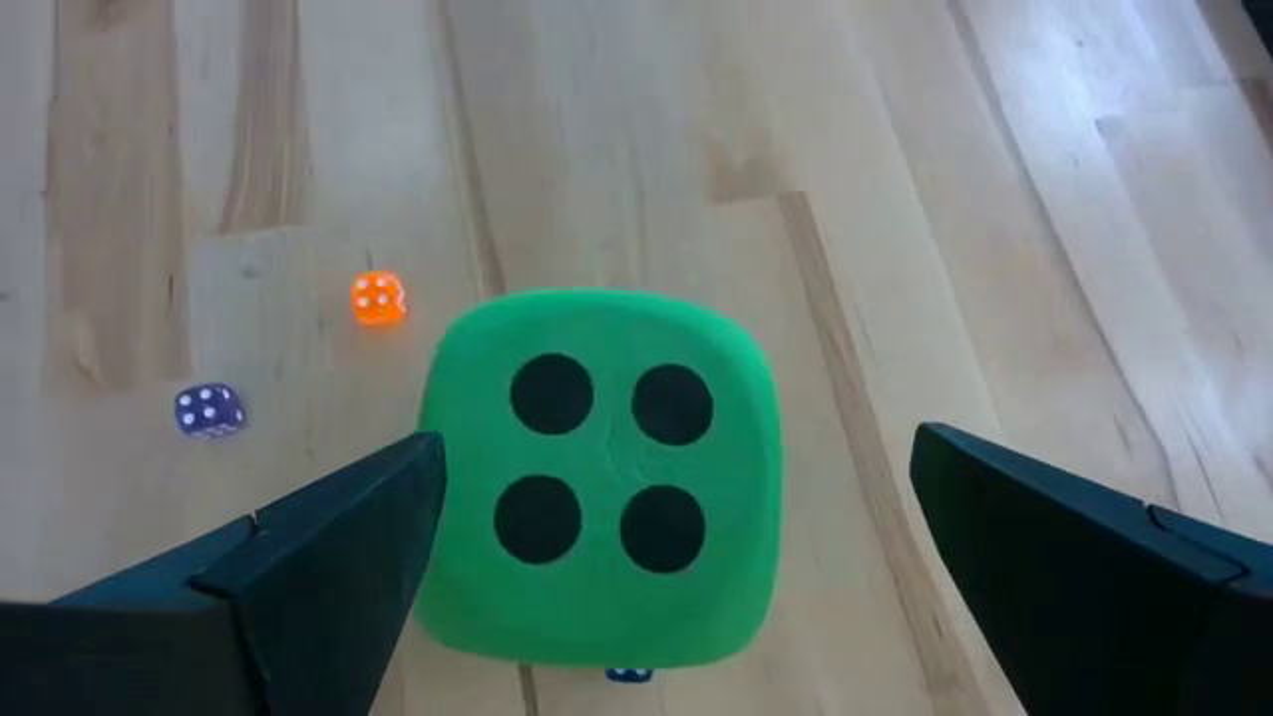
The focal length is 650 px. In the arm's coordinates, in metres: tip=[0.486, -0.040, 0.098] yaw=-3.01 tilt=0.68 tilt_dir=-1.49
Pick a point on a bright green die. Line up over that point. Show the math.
Bright green die: at (593, 496)
Spot straight below the gripper: (680, 480)
Gap right in the image ≈ -0.018 m
Gap up in the image ≈ -0.003 m
Image right, in the arm's axes = (cos(yaw), sin(yaw)) = (cos(-3.01), sin(-3.01)) = (-0.991, -0.131)
Image up, in the arm's axes = (-sin(yaw), cos(yaw)) = (0.131, -0.991)
Move = gap right × image right + gap up × image up = -0.018 × (-0.991, -0.131) + (-0.003) × (0.131, -0.991) = (0.017, 0.005) m
New position = tip + move = (0.486, -0.040) + (0.017, 0.005) = (0.503, -0.035) m
Distance to move = √(0.017² + 0.005²) = 0.018 m
Already lined up (within 0.02 m)? 0.018 < 0.02, so yes
